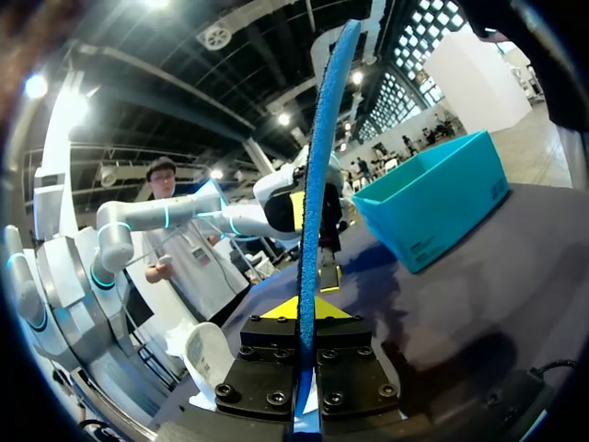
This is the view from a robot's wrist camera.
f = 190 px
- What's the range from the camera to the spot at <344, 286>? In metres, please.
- 0.412 m, roughly.
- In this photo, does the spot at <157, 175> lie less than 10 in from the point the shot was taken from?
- No.
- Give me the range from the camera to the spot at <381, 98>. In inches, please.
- I'd estimate 243.9 in.
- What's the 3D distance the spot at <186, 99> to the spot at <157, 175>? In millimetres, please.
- About 4721 mm apart.
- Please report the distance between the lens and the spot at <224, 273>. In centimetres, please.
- Approximately 99.6 cm.
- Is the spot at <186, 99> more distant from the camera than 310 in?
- No.
